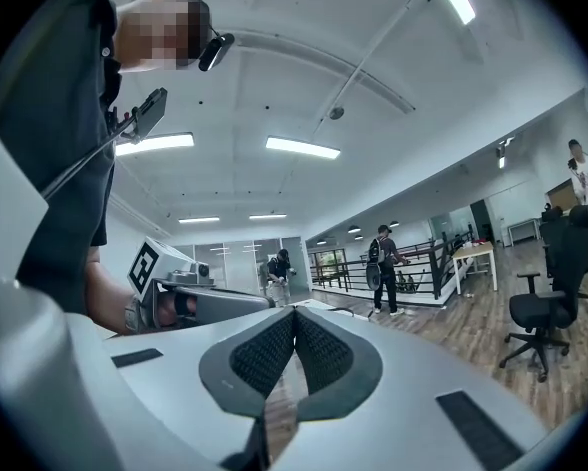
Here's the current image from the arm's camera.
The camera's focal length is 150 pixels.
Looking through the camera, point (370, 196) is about 309 cm away.
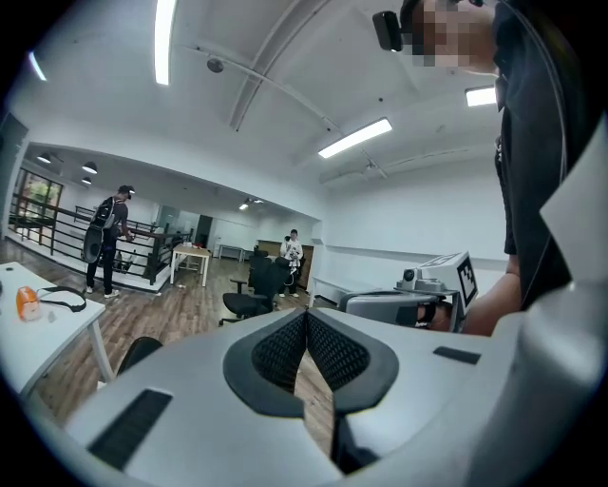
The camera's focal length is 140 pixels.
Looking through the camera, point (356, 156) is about 264 cm away.
